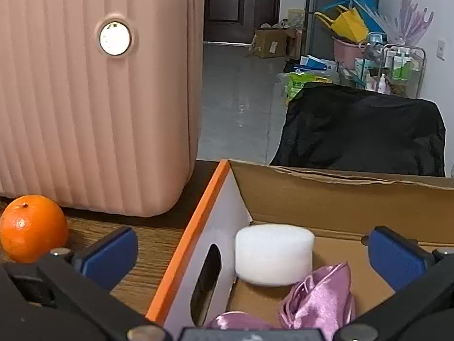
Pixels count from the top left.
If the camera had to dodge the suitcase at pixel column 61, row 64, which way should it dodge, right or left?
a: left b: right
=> b
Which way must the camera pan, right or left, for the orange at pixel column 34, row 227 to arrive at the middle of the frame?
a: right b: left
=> b
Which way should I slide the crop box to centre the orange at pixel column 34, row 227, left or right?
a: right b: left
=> b
